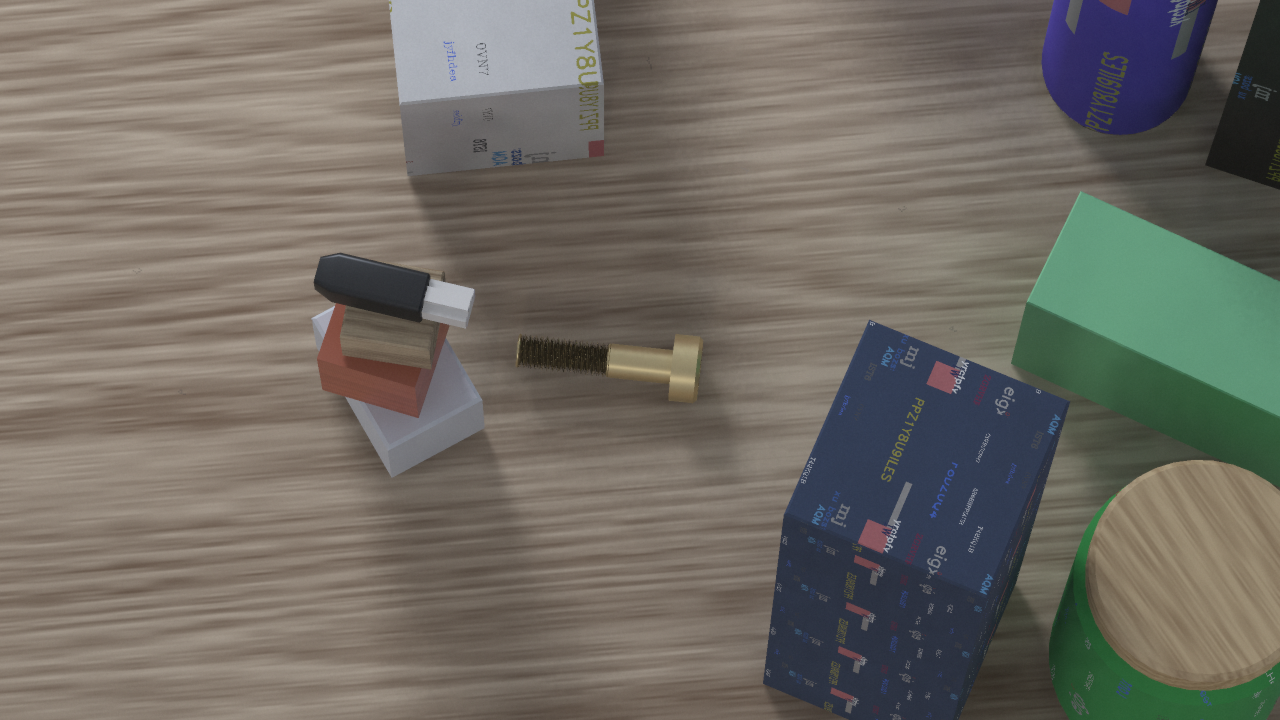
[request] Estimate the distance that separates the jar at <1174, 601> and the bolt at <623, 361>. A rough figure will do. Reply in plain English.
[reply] Roughly 0.2 m.
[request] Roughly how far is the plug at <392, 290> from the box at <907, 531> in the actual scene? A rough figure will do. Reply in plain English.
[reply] I get 0.2 m.
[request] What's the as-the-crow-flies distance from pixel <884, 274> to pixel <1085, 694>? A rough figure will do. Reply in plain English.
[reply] The distance is about 0.2 m.
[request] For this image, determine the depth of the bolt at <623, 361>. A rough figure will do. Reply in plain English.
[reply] Roughly 1.7 m.
